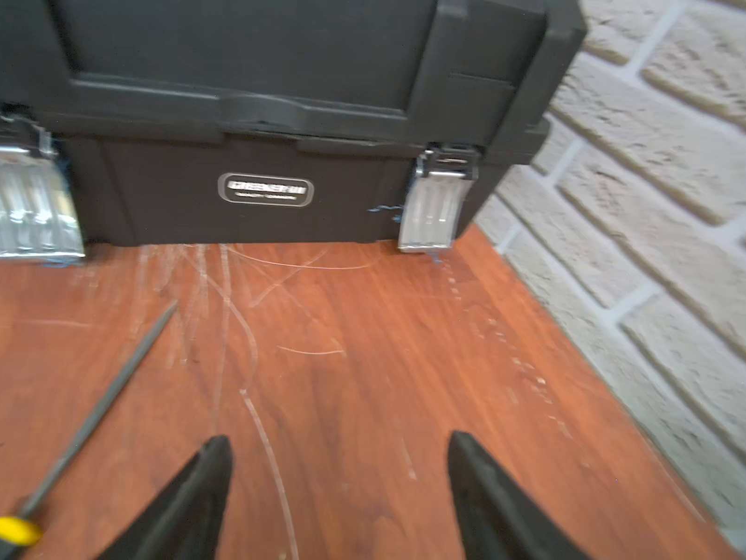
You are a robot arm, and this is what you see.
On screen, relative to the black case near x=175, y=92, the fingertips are lower.
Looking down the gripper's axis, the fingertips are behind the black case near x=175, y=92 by 113 millimeters.
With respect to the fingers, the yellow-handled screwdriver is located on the left.
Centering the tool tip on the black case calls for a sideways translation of 84 millimeters left.
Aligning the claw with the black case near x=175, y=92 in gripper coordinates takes 84 millimeters left and 94 millimeters up.
